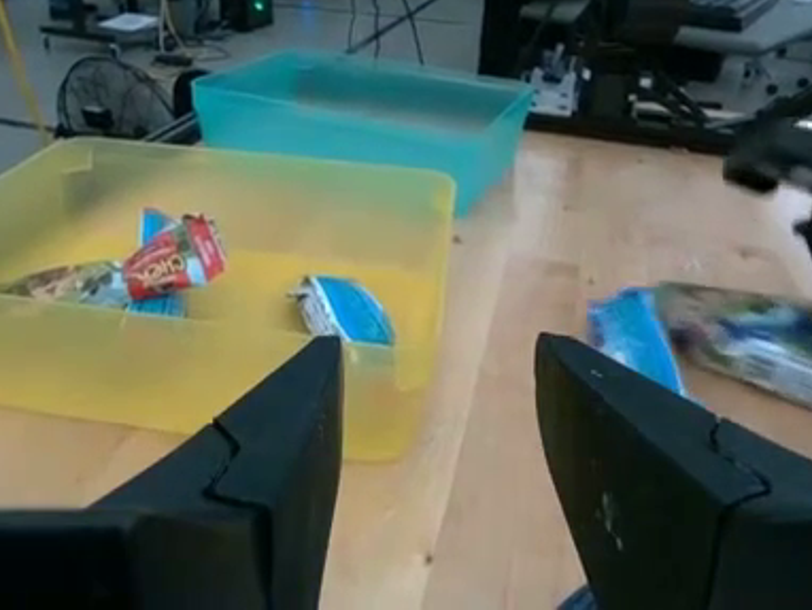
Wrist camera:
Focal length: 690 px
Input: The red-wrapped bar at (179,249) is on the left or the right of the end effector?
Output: left
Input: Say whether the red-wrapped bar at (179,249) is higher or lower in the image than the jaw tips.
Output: higher
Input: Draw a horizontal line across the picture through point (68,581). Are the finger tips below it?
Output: no
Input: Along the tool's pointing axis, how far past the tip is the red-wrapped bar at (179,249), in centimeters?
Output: 24.3 centimeters
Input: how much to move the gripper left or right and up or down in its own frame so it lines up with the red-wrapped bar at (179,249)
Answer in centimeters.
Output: left by 11.2 centimeters and down by 7.7 centimeters
